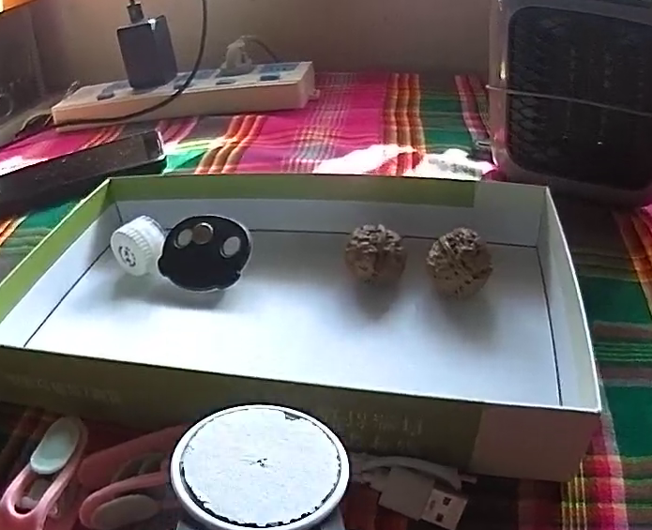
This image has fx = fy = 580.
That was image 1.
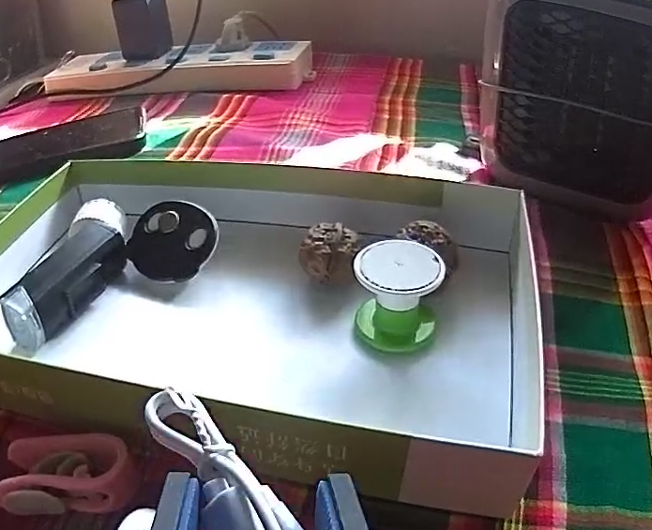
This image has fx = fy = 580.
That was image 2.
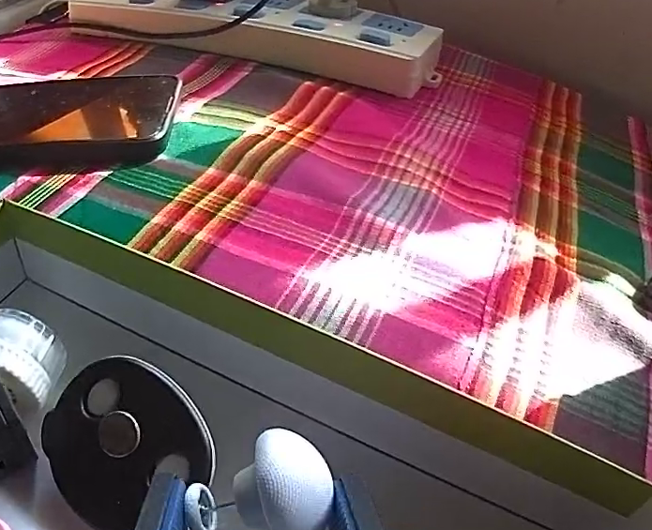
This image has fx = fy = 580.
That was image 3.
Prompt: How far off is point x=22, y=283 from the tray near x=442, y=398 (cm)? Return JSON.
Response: {"estimate_cm": 14}

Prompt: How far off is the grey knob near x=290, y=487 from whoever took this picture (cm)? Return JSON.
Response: {"estimate_cm": 10}

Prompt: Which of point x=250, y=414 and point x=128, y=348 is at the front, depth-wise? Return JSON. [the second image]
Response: {"estimate": "point x=250, y=414"}

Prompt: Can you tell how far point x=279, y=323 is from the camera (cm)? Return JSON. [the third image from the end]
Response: {"estimate_cm": 25}

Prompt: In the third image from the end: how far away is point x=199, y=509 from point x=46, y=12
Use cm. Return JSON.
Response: {"estimate_cm": 75}

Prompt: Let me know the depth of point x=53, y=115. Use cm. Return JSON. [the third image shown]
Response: {"estimate_cm": 25}

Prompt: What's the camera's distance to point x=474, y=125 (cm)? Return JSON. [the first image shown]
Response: {"estimate_cm": 44}

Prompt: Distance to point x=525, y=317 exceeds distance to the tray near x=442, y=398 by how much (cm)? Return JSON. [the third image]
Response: {"estimate_cm": 7}

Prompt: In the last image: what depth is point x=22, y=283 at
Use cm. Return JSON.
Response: {"estimate_cm": 18}

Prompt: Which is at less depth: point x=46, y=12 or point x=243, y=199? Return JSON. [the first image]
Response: {"estimate": "point x=243, y=199"}

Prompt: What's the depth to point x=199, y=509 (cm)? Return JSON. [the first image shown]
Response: {"estimate_cm": 9}

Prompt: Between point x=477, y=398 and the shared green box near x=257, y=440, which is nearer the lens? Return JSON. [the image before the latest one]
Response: {"estimate": "shared green box near x=257, y=440"}

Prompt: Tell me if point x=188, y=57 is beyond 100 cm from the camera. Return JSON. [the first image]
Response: {"estimate": false}

